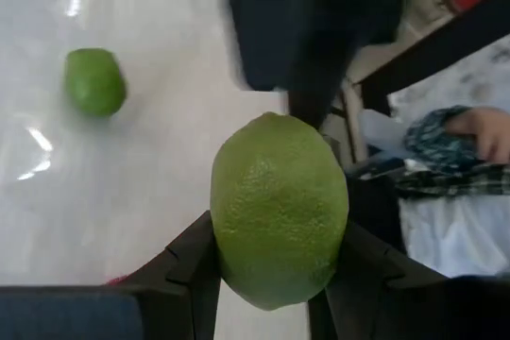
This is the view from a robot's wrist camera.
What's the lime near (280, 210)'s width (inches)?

~1.4 inches

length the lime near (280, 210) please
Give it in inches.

~2.1 inches

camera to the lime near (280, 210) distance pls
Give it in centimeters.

~7.6 centimeters

